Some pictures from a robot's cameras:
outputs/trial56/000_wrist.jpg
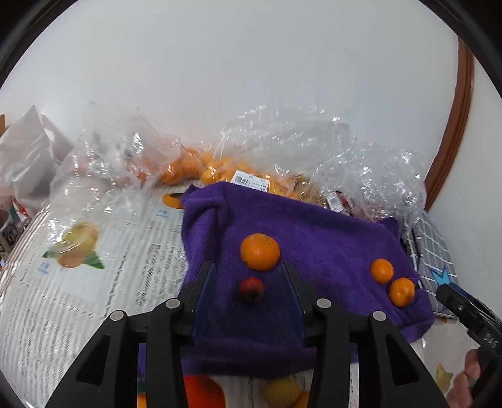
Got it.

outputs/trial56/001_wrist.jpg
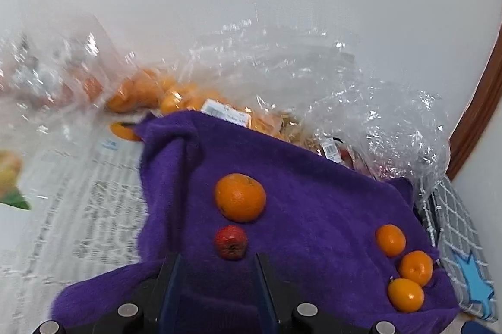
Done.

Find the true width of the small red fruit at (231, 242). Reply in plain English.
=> The small red fruit at (231, 242) is roughly 2.3 centimetres across.
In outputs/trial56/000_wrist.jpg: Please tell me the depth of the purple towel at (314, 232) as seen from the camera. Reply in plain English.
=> The distance from the camera to the purple towel at (314, 232) is 28.4 centimetres.
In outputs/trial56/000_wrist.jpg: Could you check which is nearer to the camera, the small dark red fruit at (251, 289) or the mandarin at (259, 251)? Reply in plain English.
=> Out of the small dark red fruit at (251, 289) and the mandarin at (259, 251), closest to the camera is the small dark red fruit.
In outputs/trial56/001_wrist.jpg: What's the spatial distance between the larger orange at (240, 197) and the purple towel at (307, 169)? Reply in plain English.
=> The distance of the larger orange at (240, 197) from the purple towel at (307, 169) is about 14.0 centimetres.
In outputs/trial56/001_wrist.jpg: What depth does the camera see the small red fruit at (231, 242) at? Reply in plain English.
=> The depth of the small red fruit at (231, 242) is 17.5 centimetres.
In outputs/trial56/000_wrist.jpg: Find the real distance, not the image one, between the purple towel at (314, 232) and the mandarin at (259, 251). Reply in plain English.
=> Taking depth into account, the purple towel at (314, 232) and the mandarin at (259, 251) are 13.3 centimetres apart.
